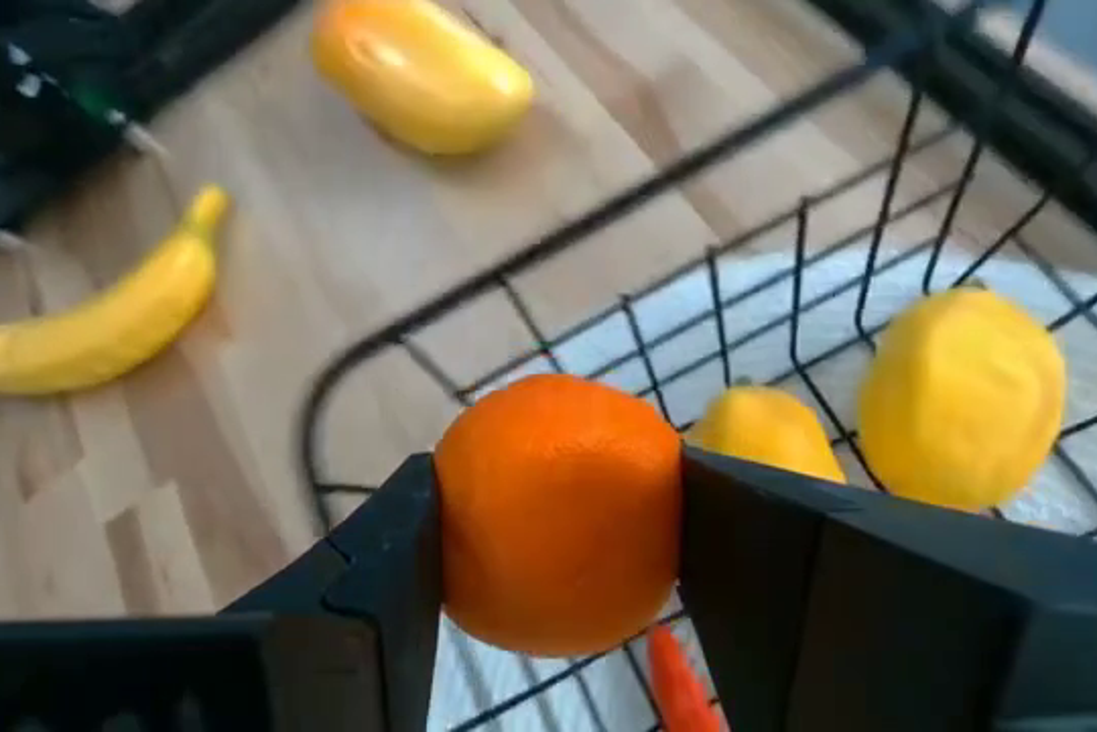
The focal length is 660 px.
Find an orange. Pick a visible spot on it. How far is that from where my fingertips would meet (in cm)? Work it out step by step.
Where the fingertips would meet: at (552, 480), depth ≈ 10.9 cm
Orange: at (559, 450), depth ≈ 9.2 cm
Ahead = object depth − fingertip depth = 9.2 − 10.9 = -1.7 cm
Right of the fingertips ≈ -0.1 cm
Down from the fingertips ≈ -0.7 cm
Straight-line distance = √(ahead² + right² + down²) = √((-1.7)² + (-0.1)² + (-0.7)²) = 1.8 cm
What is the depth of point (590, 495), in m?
0.092
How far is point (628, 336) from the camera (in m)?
0.264
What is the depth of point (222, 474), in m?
0.305
